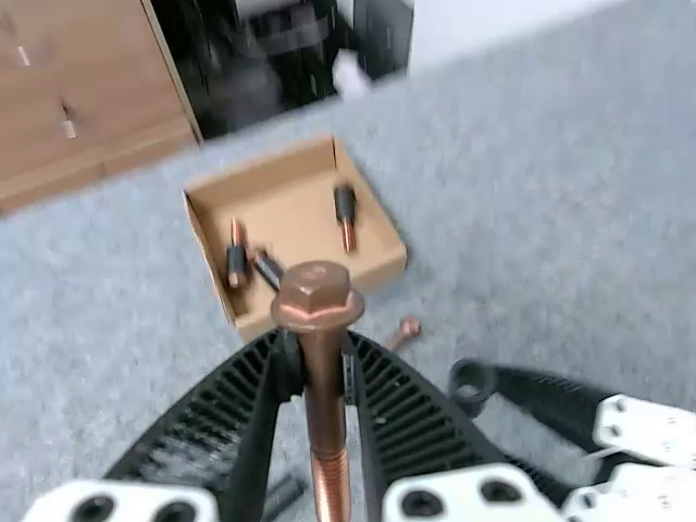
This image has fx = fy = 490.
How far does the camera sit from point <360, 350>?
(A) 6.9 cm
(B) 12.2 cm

B

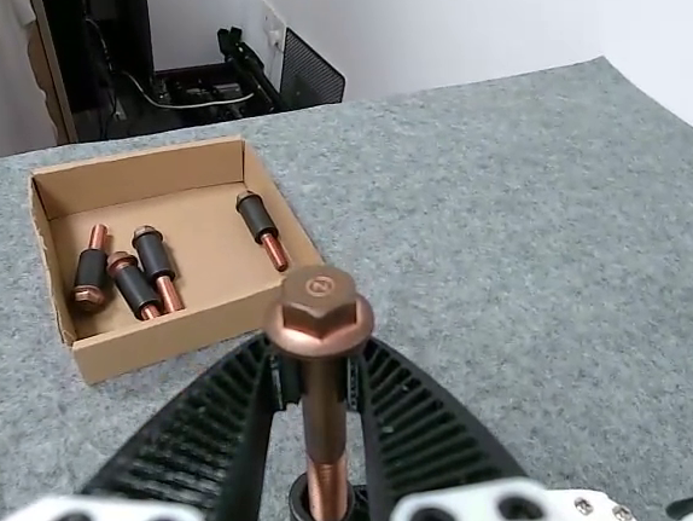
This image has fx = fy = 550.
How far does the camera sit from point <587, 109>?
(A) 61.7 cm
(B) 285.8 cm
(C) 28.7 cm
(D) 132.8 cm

A

